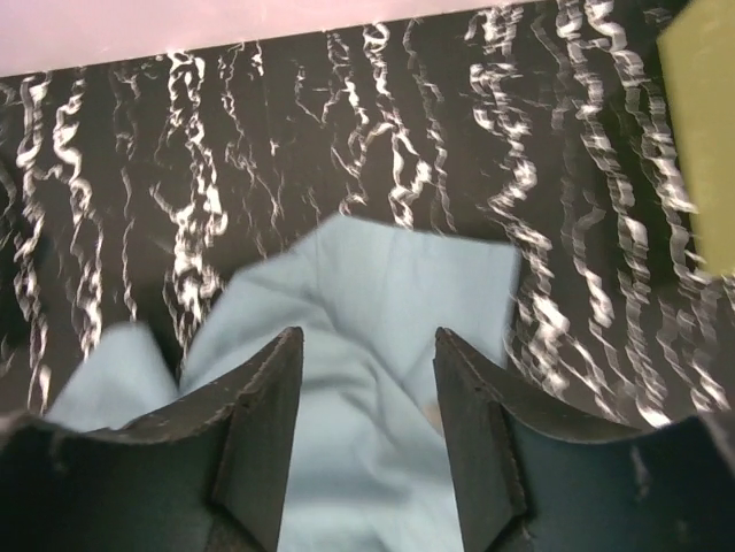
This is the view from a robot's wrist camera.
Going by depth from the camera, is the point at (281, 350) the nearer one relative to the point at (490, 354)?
yes
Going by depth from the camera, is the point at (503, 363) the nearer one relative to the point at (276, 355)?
no
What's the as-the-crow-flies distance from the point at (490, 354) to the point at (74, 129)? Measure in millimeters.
495 mm
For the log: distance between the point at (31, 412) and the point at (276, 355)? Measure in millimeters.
443 mm
